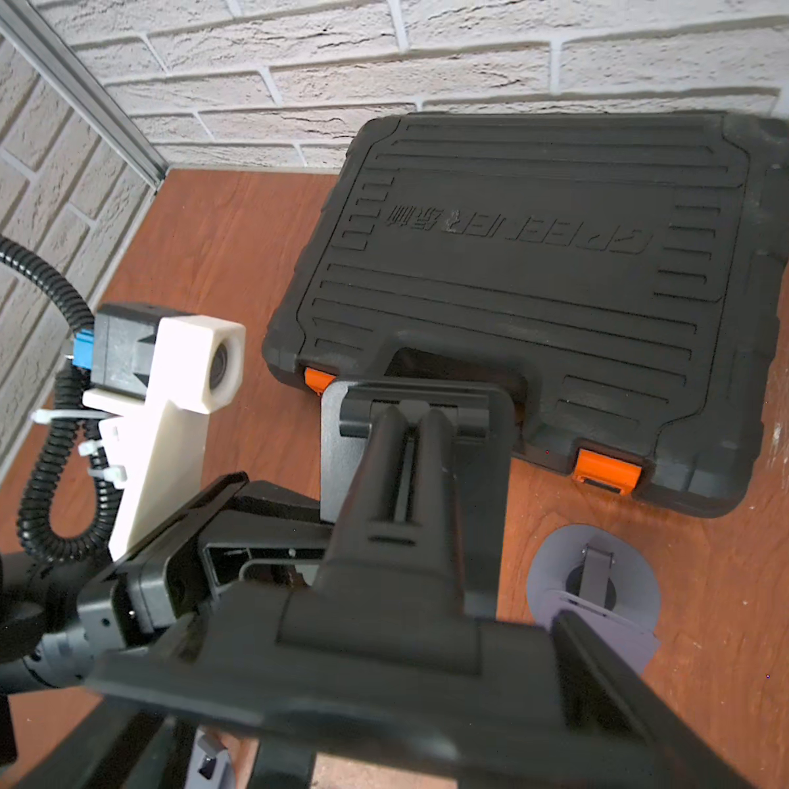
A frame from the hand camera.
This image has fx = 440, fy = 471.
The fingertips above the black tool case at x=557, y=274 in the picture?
no
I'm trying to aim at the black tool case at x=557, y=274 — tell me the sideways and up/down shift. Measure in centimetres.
13 right, then 1 up
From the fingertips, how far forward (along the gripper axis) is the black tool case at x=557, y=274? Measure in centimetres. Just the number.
27
